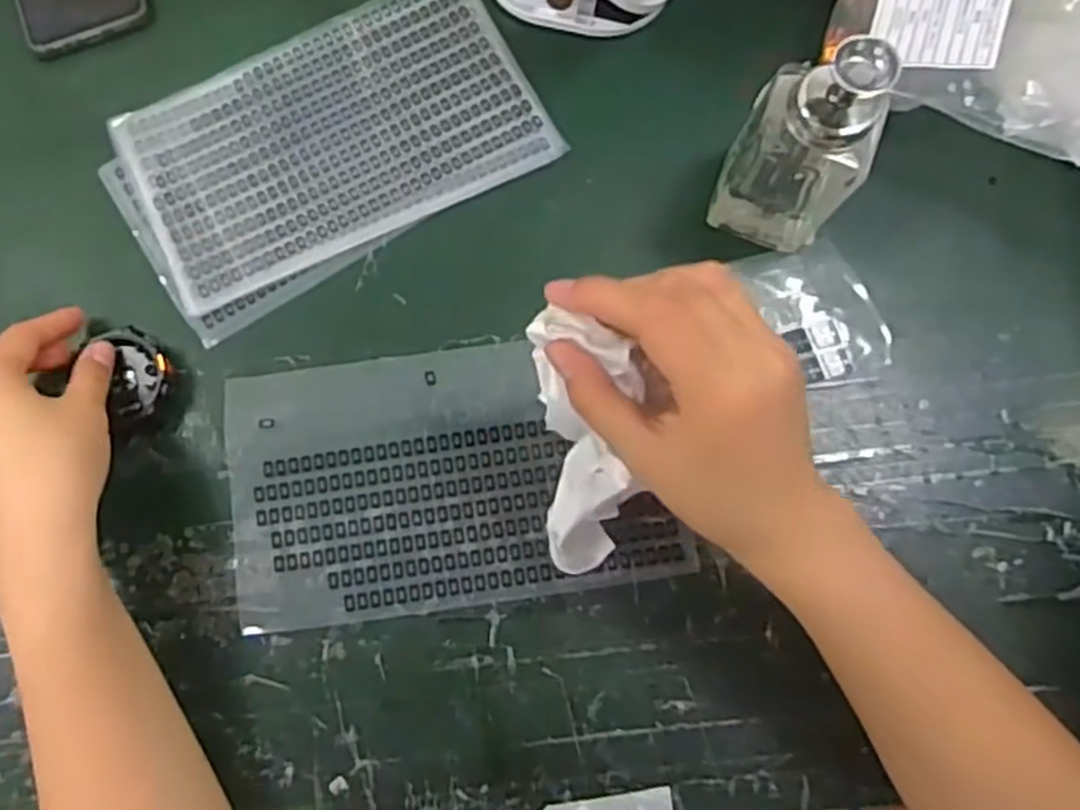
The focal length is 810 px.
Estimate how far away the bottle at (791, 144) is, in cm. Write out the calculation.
Edge pixels: (856, 35), (770, 250)
Physical size ≈ 11.0 cm
Apparent size = √((856 - 770)² + (250 - 35)²) = 232 px
Depth = focal length × physical size / apparent size = 810 × 11.0 / 232 = 38.4 cm
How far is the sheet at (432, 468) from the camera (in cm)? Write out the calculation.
Edge pixels: (237, 606), (695, 543)
Physical size ≈ 23.6 cm
Apparent size = √((695 - 237)² + (606 - 543)²) = 462 px
Depth = focal length × physical size / apparent size = 810 × 23.6 / 462 = 41.4 cm
